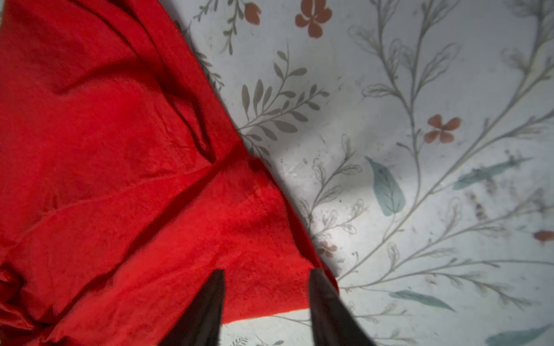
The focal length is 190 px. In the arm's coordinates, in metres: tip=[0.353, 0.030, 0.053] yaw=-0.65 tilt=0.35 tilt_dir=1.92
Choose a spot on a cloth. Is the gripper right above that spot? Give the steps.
Cloth: pixel (139, 199)
Where the gripper would land: (282, 234)
Gap right in the picture ≈ -0.124 m
Gap up in the picture ≈ 0.006 m
Picture right, in the arm's axes = (cos(yaw), sin(yaw)) = (cos(-0.65), sin(-0.65)) = (0.796, -0.605)
Picture up, in the arm's axes = (-sin(yaw), cos(yaw)) = (0.605, 0.796)
Move = gap right × picture right + gap up × picture up = -0.124 × (0.796, -0.605) + 0.006 × (0.605, 0.796) = (-0.095, 0.080) m
Target = tip + move = (0.353, 0.030) + (-0.095, 0.080) = (0.258, 0.110) m
Length of the move = √((-0.095)² + 0.080²) = 0.124 m
Lined up (within 0.02 m)? 0.124 ≥ 0.02, so no
